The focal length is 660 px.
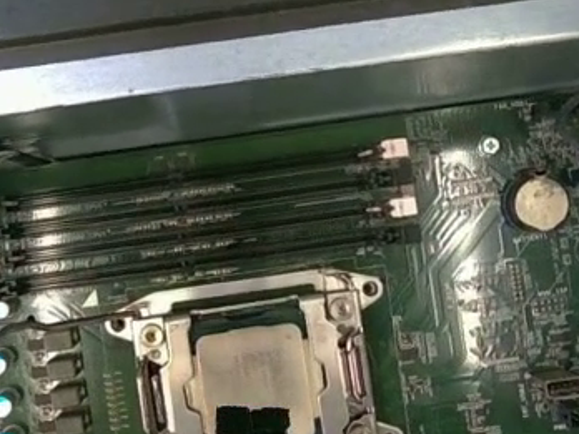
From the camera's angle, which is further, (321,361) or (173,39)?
(321,361)

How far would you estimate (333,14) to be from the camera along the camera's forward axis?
0.322ft

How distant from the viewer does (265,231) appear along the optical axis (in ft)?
0.804

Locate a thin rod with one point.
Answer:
(50, 325)

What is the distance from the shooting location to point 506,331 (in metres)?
0.258

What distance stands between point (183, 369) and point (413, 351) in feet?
0.279

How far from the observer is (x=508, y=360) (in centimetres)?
25.8

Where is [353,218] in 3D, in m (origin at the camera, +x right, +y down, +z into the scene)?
(0.023, 0.000, 0.248)

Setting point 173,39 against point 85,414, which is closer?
point 173,39

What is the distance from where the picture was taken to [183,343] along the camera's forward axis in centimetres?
23.5

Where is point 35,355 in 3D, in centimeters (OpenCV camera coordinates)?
(-9.3, 5.1, 23.6)

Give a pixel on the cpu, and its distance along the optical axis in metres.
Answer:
(250,374), 0.238 metres

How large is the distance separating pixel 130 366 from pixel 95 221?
0.180 feet

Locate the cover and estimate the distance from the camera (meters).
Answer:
(348, 361), 0.244 meters

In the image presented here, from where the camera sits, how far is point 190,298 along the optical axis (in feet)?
0.793

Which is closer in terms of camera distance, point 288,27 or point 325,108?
point 288,27

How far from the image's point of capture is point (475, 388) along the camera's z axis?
0.841 feet

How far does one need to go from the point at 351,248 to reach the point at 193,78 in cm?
16.1

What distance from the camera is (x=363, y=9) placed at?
0.099 meters

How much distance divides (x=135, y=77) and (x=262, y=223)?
152mm
